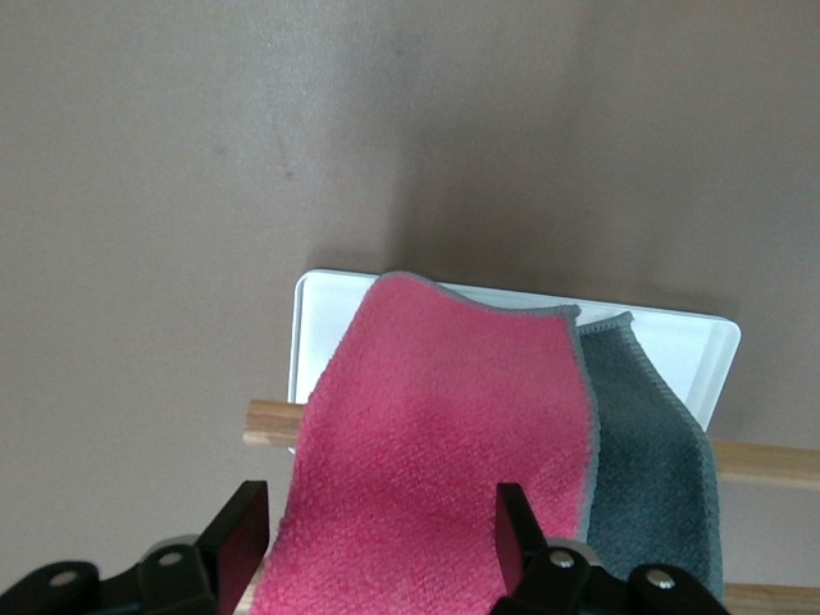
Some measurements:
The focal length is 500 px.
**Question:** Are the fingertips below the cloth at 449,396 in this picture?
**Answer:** Yes.

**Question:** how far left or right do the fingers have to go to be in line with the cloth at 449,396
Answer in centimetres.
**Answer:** 2.3 centimeters to the right.

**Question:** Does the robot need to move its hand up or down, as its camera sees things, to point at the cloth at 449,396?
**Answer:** It has to go up to point at the cloth at 449,396.

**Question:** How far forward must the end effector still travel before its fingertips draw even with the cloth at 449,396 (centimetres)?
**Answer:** That'd be 1.2 centimeters.

